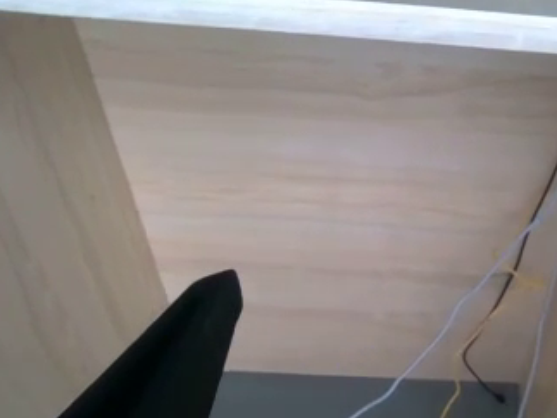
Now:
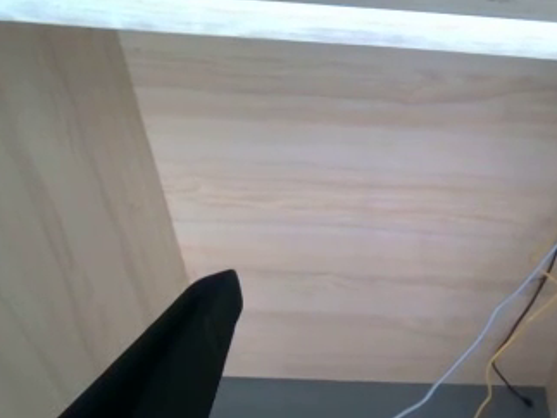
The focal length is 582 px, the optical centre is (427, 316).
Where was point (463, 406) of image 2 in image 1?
[431, 401]
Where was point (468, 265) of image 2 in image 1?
[434, 259]
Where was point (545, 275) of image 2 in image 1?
[510, 270]
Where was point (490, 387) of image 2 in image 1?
[458, 383]
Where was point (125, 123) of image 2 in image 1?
[83, 114]
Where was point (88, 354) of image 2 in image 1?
[41, 343]
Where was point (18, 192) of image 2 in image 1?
out of view
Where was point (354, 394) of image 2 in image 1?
[326, 388]
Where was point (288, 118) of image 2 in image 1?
[249, 110]
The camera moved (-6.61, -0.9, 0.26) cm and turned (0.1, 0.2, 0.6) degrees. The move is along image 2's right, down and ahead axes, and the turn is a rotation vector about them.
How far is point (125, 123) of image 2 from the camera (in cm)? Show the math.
In image 1: (83, 114)
Lens distortion: small
With the camera's turn undone = (83, 114) rotated by (-0.1, -0.2, -0.6) degrees = (78, 118)
Parallax in x = 78 - 125 = -47 px
Pixels from centre = 78 - 427 = -349 px
Depth = (focal length × move right - pixels from centre × move ahead) / parallax = (582 × (-6.61) - (-349) × 0.26) / (-47) = (-3847.02 - (-90.74)) / (-47) = -3756.28 / (-47) = 79.9 cm
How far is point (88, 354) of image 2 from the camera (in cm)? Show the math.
In image 1: (41, 343)
Lens distortion: small
With the camera's turn undone = (41, 343) rotated by (-0.1, -0.2, -0.6) degrees = (38, 348)
Parallax in x = 38 - 88 = -50 px
Pixels from centre = 38 - 427 = -389 px
Depth = (focal length × move right - pixels from centre × move ahead) / parallax = (582 × (-6.61) - (-389) × 0.26) / (-50) = (-3847.02 - (-101.14)) / (-50) = -3745.88 / (-50) = 74.9 cm
